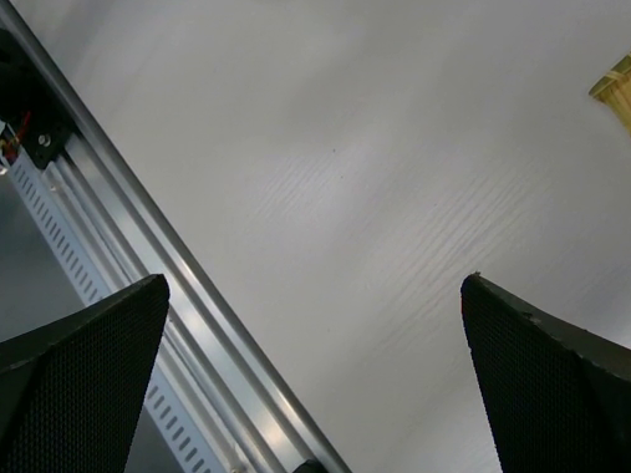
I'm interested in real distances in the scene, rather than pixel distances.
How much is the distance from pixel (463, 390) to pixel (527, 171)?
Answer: Roughly 14.5 cm.
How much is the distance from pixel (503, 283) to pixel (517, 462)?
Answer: Roughly 20.7 cm.
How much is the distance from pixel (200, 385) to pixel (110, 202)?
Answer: Roughly 20.3 cm.
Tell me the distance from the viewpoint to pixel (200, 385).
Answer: 42.6 cm from the camera.
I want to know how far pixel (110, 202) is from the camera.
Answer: 48.6 cm, roughly.
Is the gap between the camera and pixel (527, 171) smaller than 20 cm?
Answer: nope
